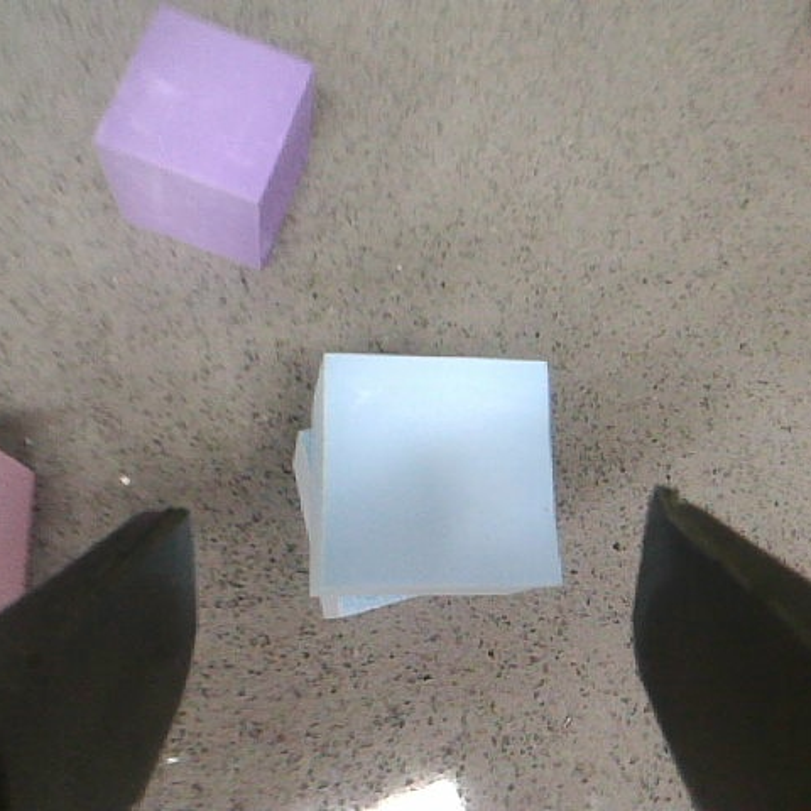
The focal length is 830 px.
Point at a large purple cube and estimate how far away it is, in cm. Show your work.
Location: (203, 134)
Edge pixels: (166, 233), (244, 39)
Size in the image = sqrt((244 - 166)^2 + (233 - 39)^2) = 209 px
Physical size ≈ 8.0 cm
Depth = focal length * physical size / size in the image = 830 * 8.0 / 209 = 31.8 cm
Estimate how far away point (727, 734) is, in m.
0.09
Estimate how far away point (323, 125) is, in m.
0.37
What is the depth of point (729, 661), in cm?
8.9
